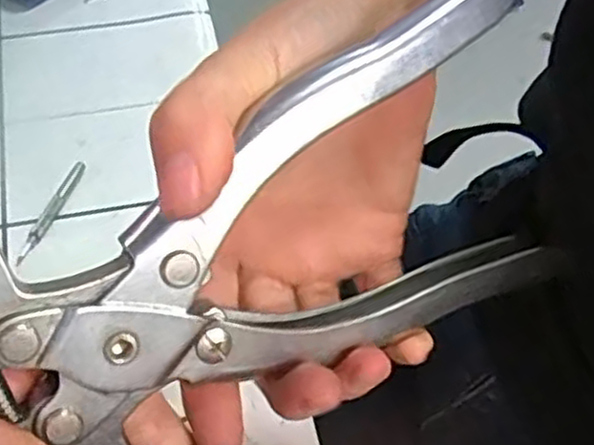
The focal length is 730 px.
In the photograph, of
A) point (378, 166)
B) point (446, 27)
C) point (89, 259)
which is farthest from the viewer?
point (89, 259)

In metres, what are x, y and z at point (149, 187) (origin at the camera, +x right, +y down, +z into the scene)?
(-0.063, -0.015, 0.308)

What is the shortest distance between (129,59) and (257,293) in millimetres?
178

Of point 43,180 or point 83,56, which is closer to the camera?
point 43,180

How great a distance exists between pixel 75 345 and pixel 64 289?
0.044ft

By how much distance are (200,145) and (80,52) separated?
0.704 ft

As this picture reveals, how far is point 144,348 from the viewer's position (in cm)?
17.6

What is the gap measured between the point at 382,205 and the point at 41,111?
0.581 feet

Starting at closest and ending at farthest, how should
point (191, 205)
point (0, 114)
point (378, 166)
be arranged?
point (191, 205), point (378, 166), point (0, 114)

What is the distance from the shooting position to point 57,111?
329 mm

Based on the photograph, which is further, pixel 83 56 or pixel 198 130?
pixel 83 56

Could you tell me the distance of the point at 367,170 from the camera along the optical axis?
9.10 inches

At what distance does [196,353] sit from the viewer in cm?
18.4

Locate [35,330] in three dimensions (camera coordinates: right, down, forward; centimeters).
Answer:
(-6.1, 2.5, 16.7)

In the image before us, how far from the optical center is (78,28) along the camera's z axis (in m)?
0.359

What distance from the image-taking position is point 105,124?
327 mm

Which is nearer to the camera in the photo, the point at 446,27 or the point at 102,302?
the point at 102,302

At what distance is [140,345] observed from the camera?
0.576ft

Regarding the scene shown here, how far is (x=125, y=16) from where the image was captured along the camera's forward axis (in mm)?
366

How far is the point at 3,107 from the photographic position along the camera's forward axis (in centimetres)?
32.6

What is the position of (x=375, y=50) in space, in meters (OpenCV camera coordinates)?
(0.020, -0.045, 0.192)

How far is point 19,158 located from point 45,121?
0.024m
